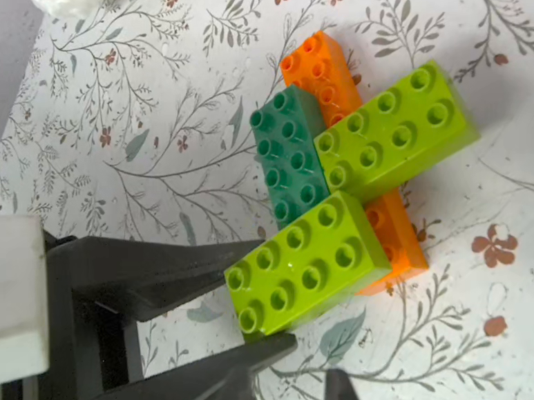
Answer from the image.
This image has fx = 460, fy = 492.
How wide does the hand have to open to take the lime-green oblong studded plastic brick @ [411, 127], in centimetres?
3.6 cm
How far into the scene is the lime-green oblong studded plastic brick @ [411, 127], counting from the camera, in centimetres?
19.0 cm
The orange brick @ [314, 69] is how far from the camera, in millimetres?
245 mm
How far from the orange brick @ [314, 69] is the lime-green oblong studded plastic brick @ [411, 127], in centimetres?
7.2 cm
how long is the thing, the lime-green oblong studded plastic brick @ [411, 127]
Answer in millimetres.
63 mm
